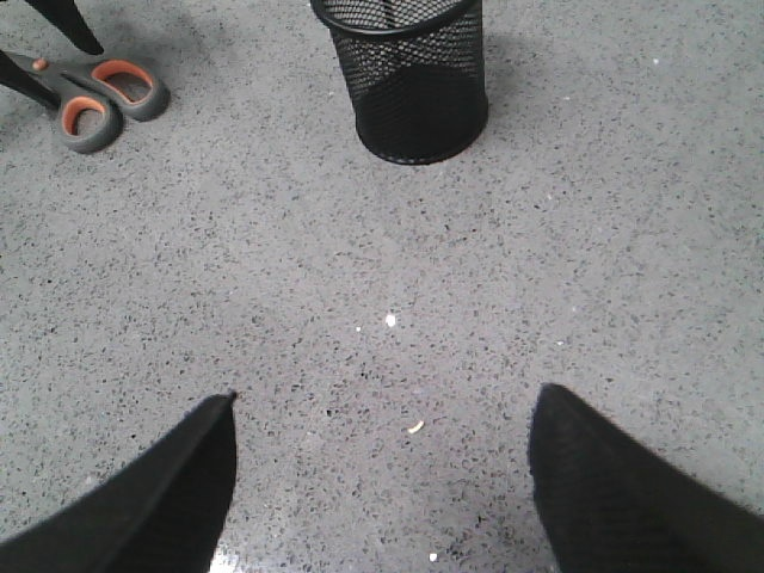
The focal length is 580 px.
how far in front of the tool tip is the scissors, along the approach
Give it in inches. 13.3
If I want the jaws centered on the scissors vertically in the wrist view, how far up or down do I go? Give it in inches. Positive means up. 1.9
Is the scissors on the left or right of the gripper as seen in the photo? left
